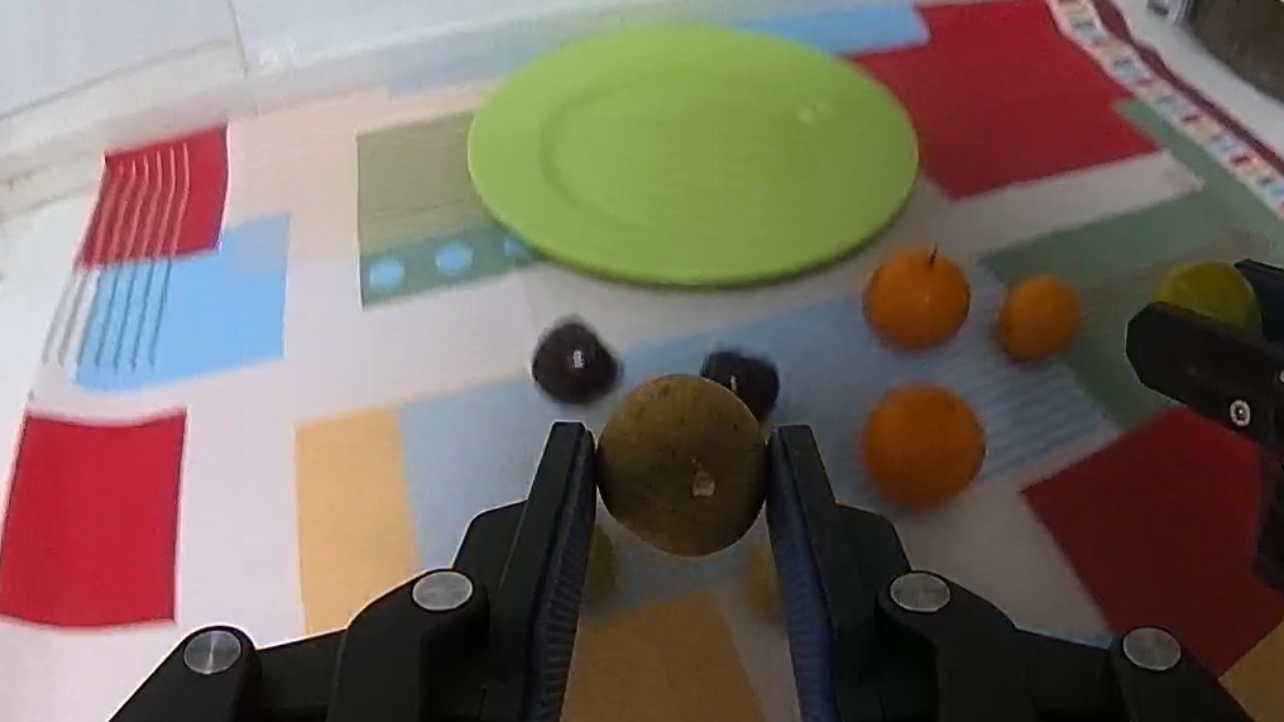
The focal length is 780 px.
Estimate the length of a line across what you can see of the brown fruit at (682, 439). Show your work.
True size: about 2.9 cm
Edges: (682, 374), (682, 556)
Size in the image = 556 - 374 = 182 px
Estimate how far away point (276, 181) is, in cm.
37.4
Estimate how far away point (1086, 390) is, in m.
0.274
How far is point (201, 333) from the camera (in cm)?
29.3
